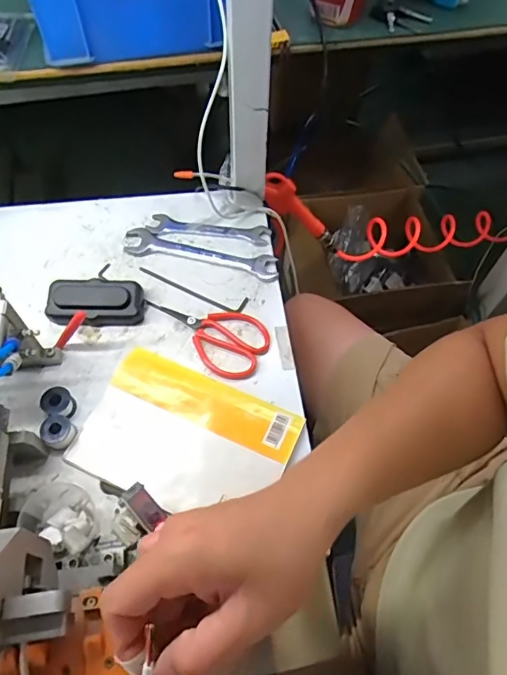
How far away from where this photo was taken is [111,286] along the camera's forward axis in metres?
0.550

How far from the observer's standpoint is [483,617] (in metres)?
0.305

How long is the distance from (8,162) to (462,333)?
166.8 cm

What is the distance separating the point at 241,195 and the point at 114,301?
0.732 feet

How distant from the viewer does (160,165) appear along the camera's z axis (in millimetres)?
1517

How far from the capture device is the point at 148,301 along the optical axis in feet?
1.896

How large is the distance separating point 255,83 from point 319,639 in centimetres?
49.8

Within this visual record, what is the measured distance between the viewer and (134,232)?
62.8 cm

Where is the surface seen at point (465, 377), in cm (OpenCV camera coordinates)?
(15.3, 2.9, 35.0)

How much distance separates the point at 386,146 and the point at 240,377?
1076mm

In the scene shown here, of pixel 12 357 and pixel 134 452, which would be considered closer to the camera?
pixel 12 357

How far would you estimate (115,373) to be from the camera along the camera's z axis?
0.524 metres

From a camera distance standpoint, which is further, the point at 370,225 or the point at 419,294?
the point at 419,294

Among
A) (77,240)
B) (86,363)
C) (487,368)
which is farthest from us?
(77,240)

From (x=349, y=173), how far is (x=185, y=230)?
981 mm

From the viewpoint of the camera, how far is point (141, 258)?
61.0cm

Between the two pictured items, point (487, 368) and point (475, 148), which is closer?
point (487, 368)

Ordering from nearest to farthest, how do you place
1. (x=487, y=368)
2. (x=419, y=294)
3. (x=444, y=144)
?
(x=487, y=368) → (x=419, y=294) → (x=444, y=144)

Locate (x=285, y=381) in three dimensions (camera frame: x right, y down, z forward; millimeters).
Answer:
(36, 48, 533)

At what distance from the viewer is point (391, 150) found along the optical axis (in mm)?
1383

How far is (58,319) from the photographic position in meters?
0.552

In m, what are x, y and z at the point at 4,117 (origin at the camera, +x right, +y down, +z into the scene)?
(-0.760, -0.672, 1.478)

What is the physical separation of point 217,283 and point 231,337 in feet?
0.260
